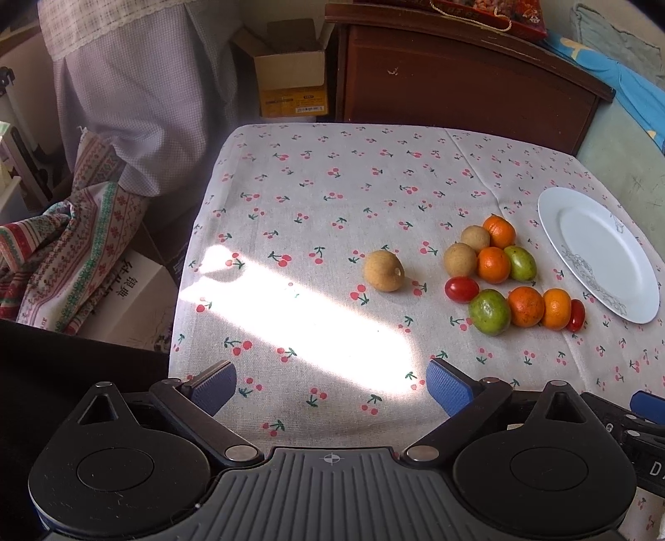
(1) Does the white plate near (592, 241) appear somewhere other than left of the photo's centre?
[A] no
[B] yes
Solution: B
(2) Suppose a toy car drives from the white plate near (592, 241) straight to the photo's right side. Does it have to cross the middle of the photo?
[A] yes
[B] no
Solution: B
